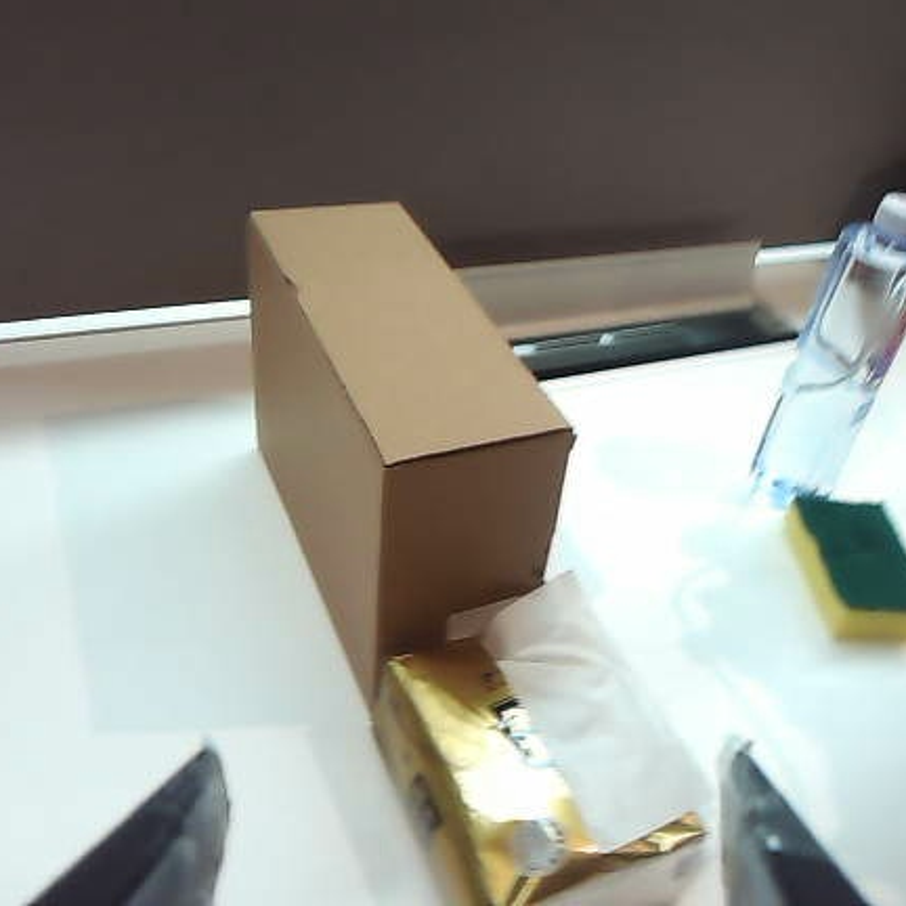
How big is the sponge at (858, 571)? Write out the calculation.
Actual size ≈ 10.8 cm
Endpoints: (814, 497), (898, 638)
Apparent size = sqrt((898 - 814)^2 + (638 - 497)^2) = 164 px
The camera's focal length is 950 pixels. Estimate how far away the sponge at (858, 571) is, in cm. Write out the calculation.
Distance = focal length * actual size / apparent size = 950 * 10.8 / 164 = 62.6 cm
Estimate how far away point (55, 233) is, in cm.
64.6
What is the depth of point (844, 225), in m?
1.041
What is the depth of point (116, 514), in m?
0.577
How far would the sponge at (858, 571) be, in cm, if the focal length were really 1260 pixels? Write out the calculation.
Distance = focal length * actual size / apparent size = 1260 * 10.8 / 164 = 83.0 cm
